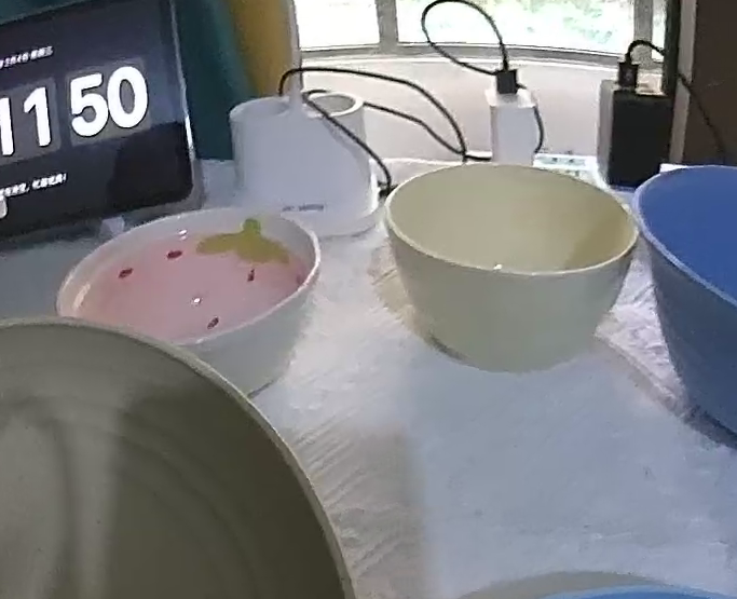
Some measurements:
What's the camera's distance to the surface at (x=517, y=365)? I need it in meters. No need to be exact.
0.30 meters
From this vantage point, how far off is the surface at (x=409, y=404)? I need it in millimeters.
291 millimeters
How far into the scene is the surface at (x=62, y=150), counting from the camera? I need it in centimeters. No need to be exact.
44 centimeters
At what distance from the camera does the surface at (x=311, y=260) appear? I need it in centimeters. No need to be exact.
30 centimeters
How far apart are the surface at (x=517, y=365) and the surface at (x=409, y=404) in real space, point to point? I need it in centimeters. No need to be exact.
5 centimeters
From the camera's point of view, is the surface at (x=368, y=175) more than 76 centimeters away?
No
